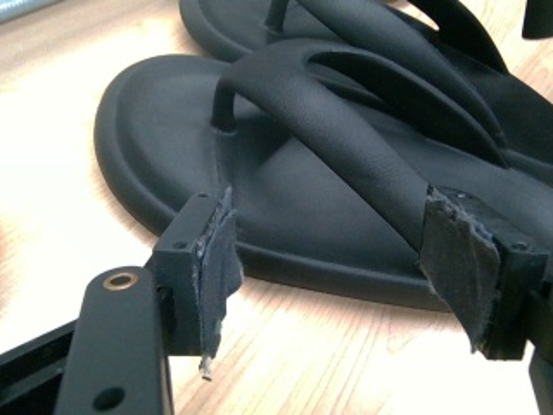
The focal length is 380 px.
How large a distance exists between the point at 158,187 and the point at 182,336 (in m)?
0.10

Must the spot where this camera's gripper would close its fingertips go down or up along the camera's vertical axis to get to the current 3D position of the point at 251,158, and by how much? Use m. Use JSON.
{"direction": "up", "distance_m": 0.026}

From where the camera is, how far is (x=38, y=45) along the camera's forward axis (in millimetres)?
203

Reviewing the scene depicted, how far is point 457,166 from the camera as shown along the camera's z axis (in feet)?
0.68

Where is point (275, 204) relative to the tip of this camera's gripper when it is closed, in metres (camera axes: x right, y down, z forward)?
(-0.015, -0.003, 0.063)

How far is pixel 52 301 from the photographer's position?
0.15m

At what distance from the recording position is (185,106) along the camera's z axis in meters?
0.19

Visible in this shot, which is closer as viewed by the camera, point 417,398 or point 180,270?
point 180,270

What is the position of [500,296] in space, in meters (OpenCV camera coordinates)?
(0.045, 0.018, 0.073)

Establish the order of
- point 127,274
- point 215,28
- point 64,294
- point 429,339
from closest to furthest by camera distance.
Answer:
point 127,274 → point 64,294 → point 429,339 → point 215,28

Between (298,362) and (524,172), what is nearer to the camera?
(298,362)

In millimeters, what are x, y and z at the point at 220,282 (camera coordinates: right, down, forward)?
(-13, 18, 90)

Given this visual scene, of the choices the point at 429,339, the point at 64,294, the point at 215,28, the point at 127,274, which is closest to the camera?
the point at 127,274

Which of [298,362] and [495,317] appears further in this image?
[298,362]

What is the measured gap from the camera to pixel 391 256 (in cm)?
17.0

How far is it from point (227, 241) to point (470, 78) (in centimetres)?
24.4

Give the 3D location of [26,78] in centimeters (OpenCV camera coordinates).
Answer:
(-12.5, -6.4, 19.1)

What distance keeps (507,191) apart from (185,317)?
195 mm

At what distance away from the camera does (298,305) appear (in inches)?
6.79

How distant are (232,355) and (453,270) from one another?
100mm

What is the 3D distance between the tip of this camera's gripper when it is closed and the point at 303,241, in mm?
59

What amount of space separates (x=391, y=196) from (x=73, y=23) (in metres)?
0.20

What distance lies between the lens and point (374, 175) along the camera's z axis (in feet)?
0.47

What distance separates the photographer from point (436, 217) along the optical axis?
0.326 feet

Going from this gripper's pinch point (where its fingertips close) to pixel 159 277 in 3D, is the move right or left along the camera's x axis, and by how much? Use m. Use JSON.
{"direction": "left", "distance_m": 0.037}

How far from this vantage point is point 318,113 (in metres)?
0.15

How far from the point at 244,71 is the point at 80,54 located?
10.6 cm
